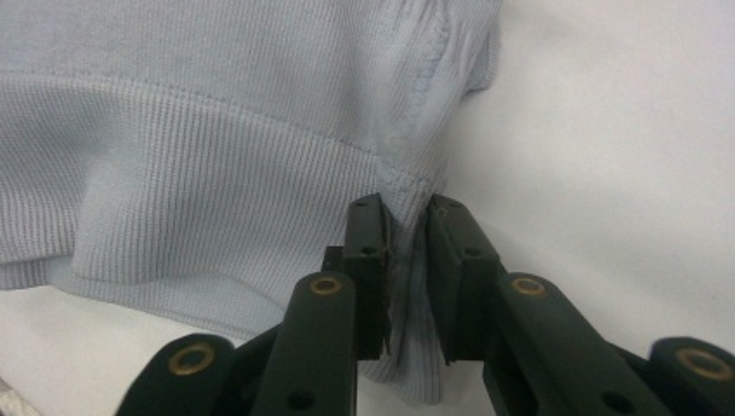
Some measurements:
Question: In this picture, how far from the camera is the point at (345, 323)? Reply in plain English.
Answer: 61 mm.

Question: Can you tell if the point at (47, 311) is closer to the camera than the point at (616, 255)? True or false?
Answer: False.

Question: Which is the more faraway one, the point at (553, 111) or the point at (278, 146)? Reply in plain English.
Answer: The point at (553, 111).

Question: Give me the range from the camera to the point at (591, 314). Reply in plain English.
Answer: It's 113 mm away.

